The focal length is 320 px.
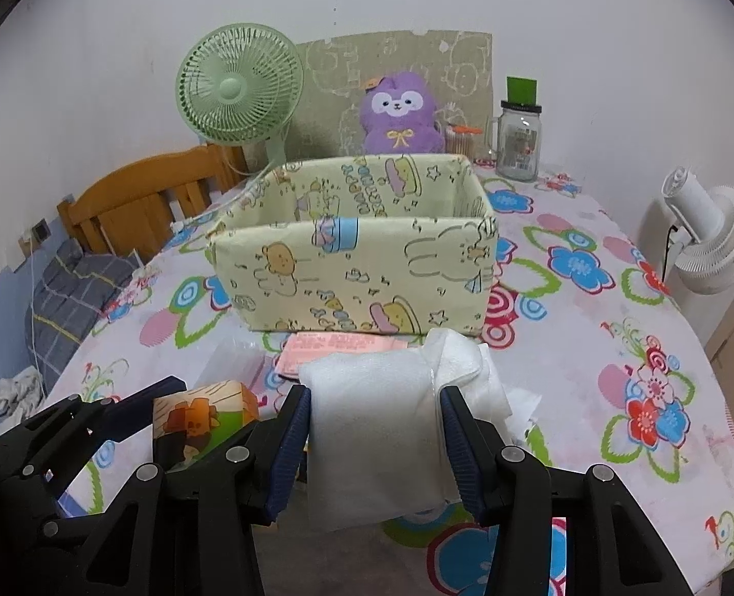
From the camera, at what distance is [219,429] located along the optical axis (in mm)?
118

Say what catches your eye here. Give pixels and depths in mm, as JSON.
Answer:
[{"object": "printed board", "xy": [398, 66], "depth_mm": 499}]

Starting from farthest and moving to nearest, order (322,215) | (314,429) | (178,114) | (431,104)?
(178,114)
(431,104)
(322,215)
(314,429)

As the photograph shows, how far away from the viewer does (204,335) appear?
0.880ft

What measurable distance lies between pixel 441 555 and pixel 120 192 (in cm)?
111.8

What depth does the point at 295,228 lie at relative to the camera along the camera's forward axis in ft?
0.605

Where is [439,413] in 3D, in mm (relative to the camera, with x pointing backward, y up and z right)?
(-107, -42, 26)

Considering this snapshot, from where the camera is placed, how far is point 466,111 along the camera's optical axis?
53.5 centimetres

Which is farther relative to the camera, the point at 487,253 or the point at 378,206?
the point at 378,206

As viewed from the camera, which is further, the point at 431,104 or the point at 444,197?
the point at 431,104

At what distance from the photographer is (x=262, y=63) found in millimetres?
351

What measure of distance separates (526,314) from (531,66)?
552 millimetres

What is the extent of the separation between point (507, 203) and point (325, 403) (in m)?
0.404

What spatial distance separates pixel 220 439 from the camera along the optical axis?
11.5 cm

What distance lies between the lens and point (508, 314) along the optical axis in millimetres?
243

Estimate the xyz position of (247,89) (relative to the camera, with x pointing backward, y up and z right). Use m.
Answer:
(-0.371, 0.313, -0.179)

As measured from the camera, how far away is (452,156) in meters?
0.280

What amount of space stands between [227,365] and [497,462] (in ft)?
0.737
